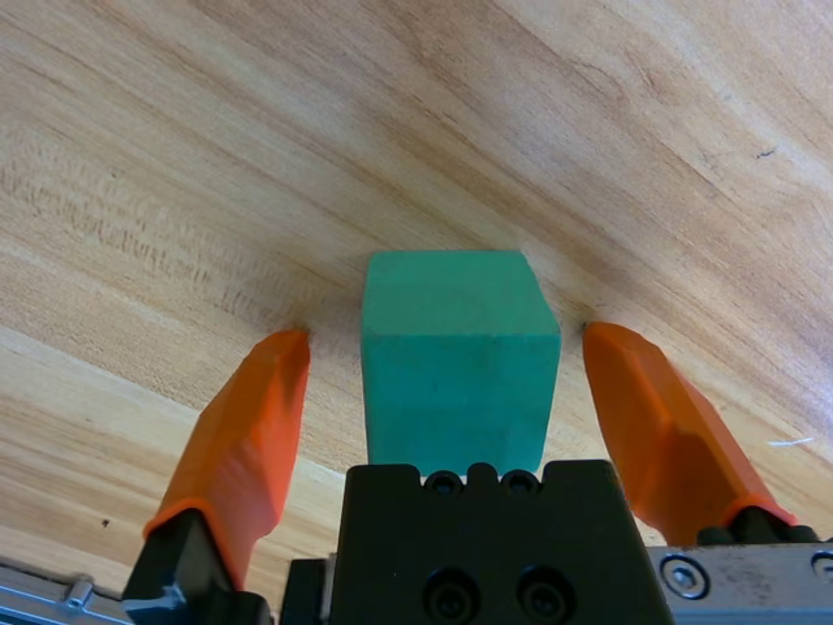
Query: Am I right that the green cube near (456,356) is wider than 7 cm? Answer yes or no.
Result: no
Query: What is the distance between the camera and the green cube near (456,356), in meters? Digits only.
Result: 0.099
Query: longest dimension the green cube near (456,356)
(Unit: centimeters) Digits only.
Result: 5.5
